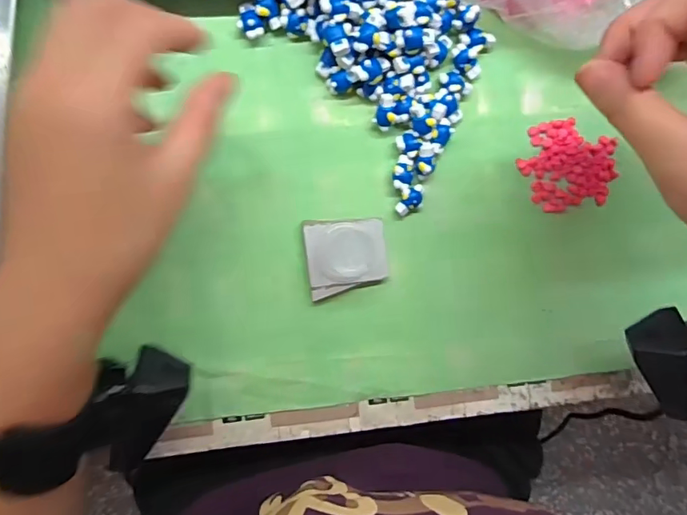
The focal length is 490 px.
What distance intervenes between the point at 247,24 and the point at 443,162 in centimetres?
14.8

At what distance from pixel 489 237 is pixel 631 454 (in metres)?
1.044

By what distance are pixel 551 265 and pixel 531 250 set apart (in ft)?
0.059

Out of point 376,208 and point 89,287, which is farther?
point 376,208

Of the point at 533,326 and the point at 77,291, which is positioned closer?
the point at 77,291

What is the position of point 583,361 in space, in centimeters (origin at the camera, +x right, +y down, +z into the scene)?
(16.6, 7.2, 33.9)

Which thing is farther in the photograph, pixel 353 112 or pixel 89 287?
pixel 353 112

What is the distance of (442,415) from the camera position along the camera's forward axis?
0.328m

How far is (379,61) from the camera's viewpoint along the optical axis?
0.976 ft

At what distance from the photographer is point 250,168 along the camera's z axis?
304 millimetres

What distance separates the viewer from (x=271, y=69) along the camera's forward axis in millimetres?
310

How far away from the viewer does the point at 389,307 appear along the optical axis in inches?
12.49

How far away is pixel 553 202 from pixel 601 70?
119 mm

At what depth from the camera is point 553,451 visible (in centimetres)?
111.2

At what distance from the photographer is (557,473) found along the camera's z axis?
1109 mm

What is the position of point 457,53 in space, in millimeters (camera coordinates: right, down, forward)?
(72, -129, 310)

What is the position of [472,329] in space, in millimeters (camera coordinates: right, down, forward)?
(86, 48, 326)

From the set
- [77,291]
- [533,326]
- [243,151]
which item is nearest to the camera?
[77,291]

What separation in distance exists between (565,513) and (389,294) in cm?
107.0

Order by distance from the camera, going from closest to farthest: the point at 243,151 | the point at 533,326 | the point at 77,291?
the point at 77,291 < the point at 243,151 < the point at 533,326

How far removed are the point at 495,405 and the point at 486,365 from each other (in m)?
0.029

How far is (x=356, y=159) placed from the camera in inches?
12.37

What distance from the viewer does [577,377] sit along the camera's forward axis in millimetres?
338
